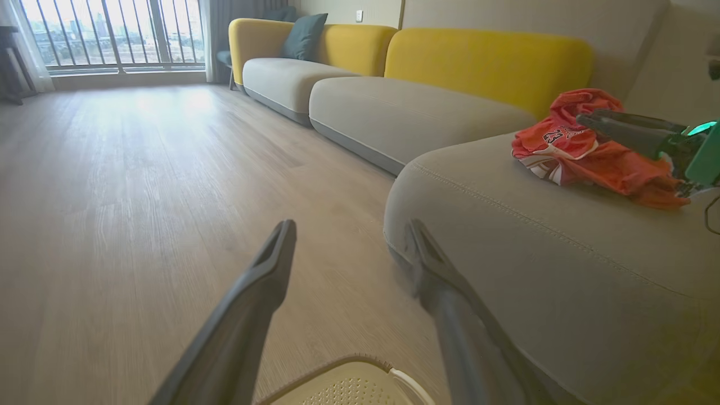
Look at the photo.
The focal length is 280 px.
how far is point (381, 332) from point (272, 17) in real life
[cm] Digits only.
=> 351.8
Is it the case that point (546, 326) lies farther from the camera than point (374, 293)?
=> no
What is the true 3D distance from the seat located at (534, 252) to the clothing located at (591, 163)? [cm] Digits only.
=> 19.2
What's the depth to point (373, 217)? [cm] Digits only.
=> 101.5
